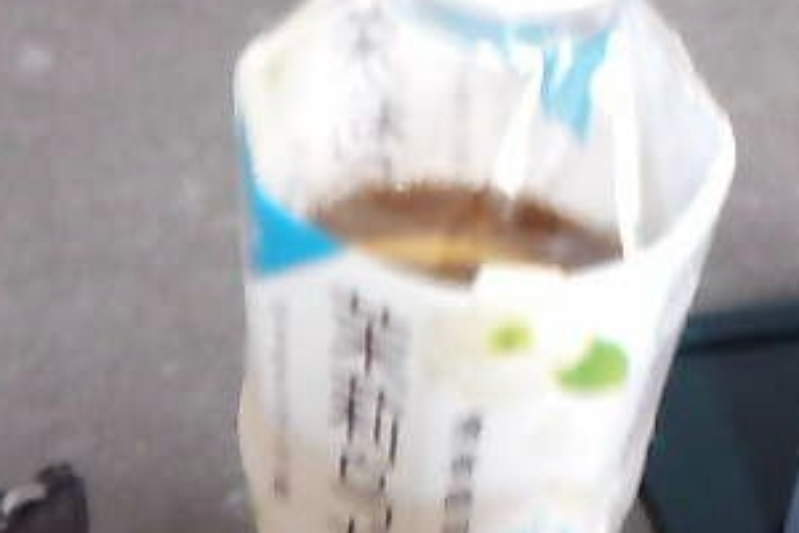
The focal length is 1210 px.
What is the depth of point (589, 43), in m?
0.14
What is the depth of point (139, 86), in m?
0.40
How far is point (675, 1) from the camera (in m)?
0.49
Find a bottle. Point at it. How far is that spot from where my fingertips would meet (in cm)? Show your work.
Where the fingertips would meet: pixel (549, 493), depth ≈ 12.3 cm
Bottle: pixel (486, 147), depth ≈ 13.5 cm
Forward = object depth - fingertip depth = 13.5 - 12.3 = 1.2 cm
Right of the fingertips ≈ -0.7 cm
Down from the fingertips ≈ -3.6 cm
Total distance = √(forward² + right² + down²) = √(1.2² + (-0.7)² + (-3.6)²) = 3.9 cm
